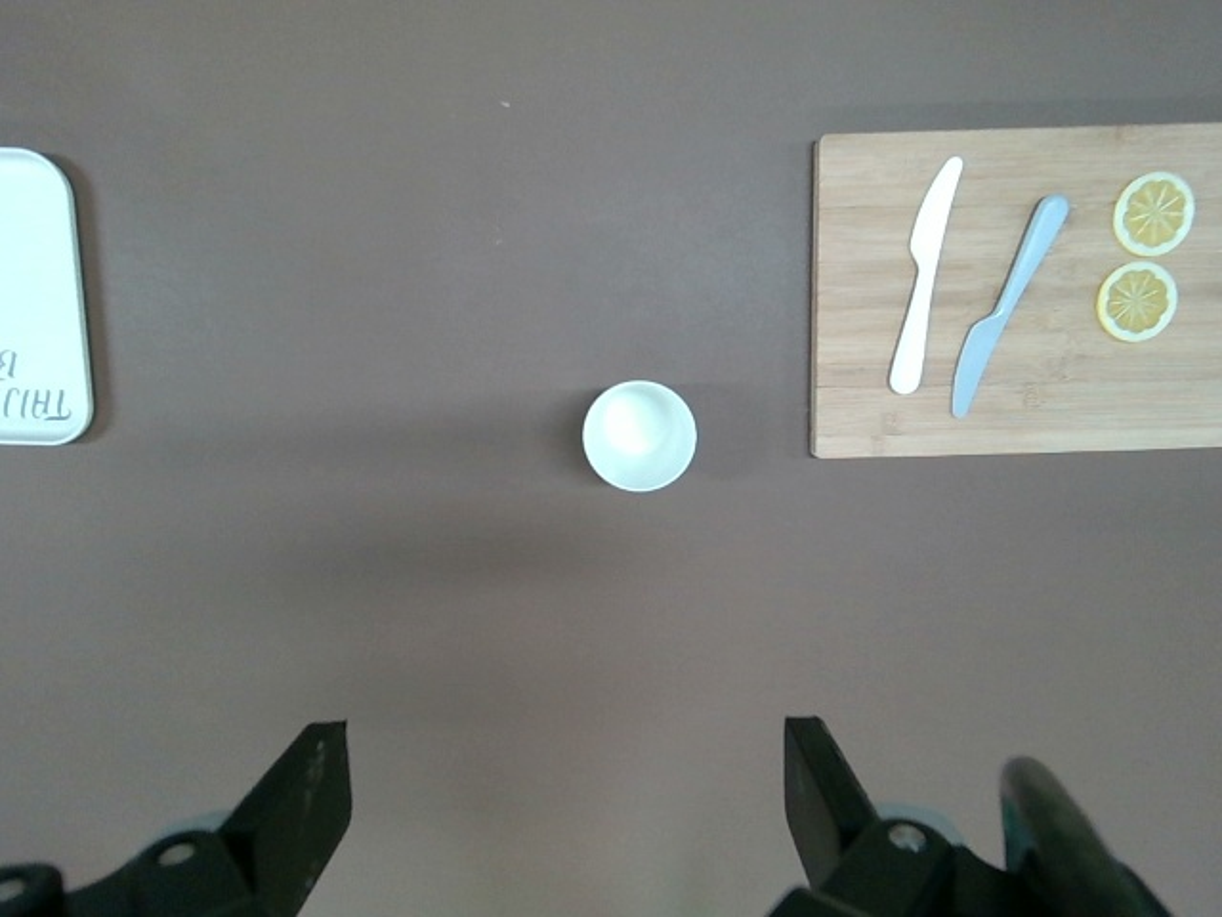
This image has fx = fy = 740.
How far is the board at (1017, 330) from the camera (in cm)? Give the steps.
Actual span ≈ 23.7 cm
Opposite edges: (1013, 130), (1020, 451)
Span in pixels = sqrt((1020 - 1013)^2 + (451 - 130)^2) = 321 px
Distance from the camera = focal length * actual span / span in pixels = 740 * 23.7 / 321 = 54.6 cm
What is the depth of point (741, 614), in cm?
60.7
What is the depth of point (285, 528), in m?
0.596
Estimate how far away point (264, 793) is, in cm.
12.0
